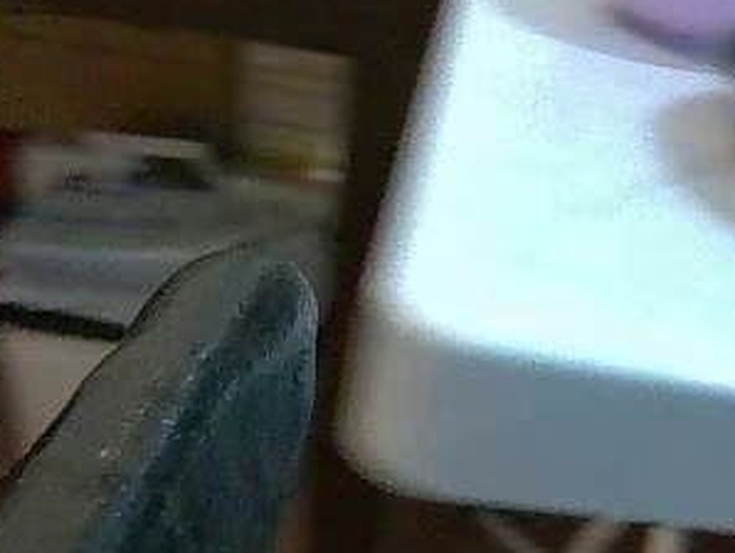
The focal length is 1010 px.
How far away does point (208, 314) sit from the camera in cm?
8.5

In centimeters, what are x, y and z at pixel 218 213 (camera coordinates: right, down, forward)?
(-15.8, -6.9, 114.1)

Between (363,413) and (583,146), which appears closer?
(363,413)

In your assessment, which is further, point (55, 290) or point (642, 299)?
point (55, 290)

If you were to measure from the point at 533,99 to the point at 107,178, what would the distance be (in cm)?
90.5

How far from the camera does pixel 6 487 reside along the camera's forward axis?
6.8 centimetres

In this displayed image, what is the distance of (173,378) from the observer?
0.246ft

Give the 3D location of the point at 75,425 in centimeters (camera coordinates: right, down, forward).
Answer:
(-1.9, 1.0, 7.1)

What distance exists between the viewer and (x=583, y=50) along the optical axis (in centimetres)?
39.9

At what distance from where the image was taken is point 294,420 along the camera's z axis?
9.4 centimetres

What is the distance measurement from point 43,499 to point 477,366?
0.153 metres

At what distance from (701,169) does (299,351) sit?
24.4 cm

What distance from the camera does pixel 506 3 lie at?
17.60 inches

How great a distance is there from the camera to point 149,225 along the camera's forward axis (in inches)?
43.52

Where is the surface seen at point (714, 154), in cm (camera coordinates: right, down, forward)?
(11.4, -4.0, 31.6)

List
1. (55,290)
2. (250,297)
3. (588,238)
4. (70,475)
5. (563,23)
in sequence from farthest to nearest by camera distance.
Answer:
(55,290)
(563,23)
(588,238)
(250,297)
(70,475)

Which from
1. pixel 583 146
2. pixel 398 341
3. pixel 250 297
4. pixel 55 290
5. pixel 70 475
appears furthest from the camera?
pixel 55 290

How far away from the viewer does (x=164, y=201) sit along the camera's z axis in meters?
1.151

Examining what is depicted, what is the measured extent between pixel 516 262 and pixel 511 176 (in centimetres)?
5.0

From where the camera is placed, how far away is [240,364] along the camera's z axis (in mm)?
79

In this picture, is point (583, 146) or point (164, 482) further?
point (583, 146)

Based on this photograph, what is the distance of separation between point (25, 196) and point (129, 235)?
0.722ft
